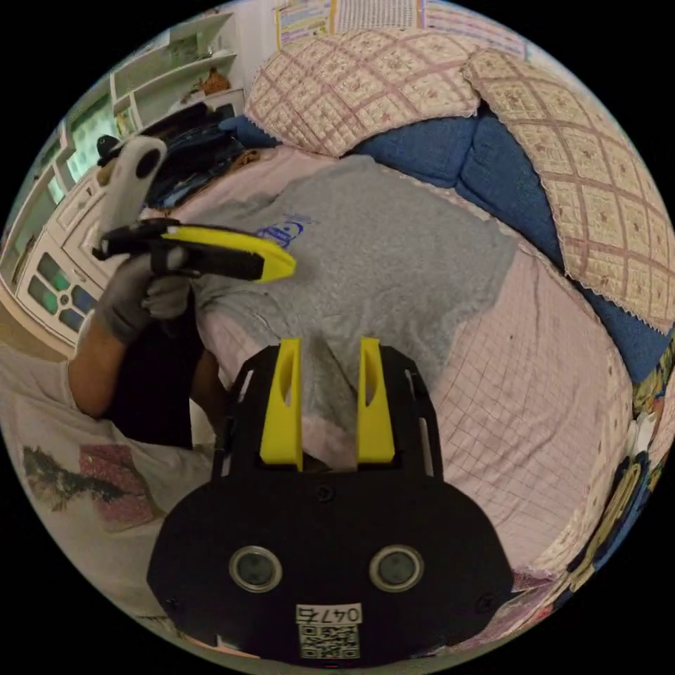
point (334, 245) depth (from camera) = 34 centimeters.
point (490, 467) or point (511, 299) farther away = Point (511, 299).
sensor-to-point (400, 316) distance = 29 centimeters.
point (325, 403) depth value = 25 centimeters.
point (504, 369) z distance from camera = 25 centimeters.
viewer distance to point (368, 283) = 31 centimeters.
